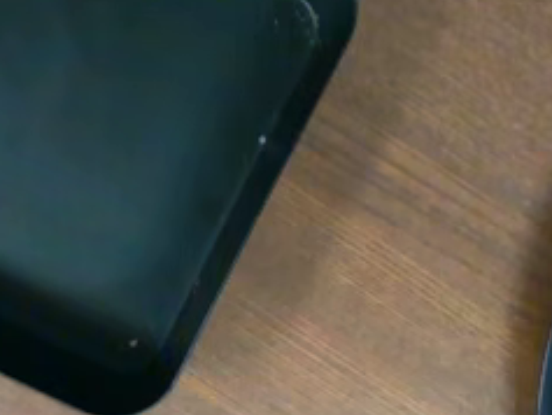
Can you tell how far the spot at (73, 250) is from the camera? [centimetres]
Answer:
31.2
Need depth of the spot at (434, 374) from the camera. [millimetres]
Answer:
321
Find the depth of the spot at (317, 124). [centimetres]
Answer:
31.7
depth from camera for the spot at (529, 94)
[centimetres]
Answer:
32.0
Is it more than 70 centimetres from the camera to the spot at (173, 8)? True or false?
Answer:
false
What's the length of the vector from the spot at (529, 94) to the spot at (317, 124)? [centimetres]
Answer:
9.0
